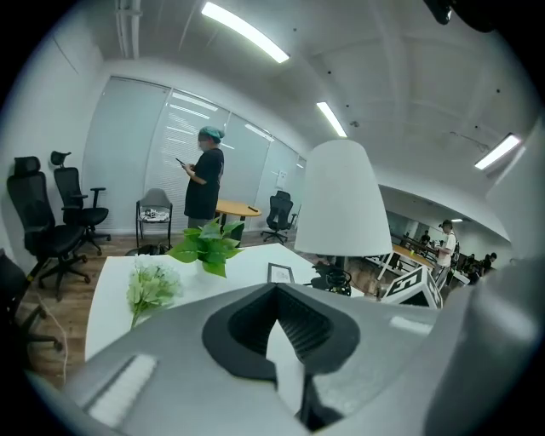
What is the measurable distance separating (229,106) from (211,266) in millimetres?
2668

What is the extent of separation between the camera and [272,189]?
308.5cm

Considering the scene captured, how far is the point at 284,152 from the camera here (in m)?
2.970

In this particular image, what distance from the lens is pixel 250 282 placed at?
1.391ft

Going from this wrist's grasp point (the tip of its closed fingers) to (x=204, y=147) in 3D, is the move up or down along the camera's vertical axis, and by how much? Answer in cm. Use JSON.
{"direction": "up", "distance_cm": 68.8}

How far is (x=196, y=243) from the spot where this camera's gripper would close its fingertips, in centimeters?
29.8

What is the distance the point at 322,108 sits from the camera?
175.7 centimetres

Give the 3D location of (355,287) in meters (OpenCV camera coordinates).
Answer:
(1.317, 1.106, 1.713)

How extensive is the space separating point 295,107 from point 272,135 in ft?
3.537

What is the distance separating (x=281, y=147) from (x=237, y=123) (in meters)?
1.205

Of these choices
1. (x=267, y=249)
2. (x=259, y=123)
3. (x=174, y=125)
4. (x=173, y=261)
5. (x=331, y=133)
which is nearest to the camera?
(x=173, y=261)

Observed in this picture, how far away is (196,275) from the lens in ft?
1.207

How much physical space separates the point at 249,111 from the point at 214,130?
5.598 feet

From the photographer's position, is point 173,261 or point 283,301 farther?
point 173,261

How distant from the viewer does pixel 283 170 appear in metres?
3.143

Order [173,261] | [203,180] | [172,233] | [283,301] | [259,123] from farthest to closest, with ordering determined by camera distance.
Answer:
1. [259,123]
2. [172,233]
3. [203,180]
4. [173,261]
5. [283,301]

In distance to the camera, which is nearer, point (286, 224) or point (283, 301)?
point (283, 301)

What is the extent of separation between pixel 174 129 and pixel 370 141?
4.253m

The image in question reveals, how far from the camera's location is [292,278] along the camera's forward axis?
1.641 feet

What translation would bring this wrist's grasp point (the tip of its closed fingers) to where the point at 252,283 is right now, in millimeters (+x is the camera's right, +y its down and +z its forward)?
(-82, 177, 309)

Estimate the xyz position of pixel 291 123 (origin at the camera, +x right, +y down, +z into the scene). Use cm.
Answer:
(45.5, -239.0, 278.0)

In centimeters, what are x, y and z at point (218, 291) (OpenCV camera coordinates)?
(-16.6, 22.1, 34.0)

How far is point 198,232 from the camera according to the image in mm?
331

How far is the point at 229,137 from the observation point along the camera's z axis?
6.639 feet

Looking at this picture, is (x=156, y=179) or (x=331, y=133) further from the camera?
(x=331, y=133)

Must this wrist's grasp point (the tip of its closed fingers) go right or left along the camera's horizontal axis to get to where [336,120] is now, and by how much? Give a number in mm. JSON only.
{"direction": "right", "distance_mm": 1192}

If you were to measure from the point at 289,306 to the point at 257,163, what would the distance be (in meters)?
2.818
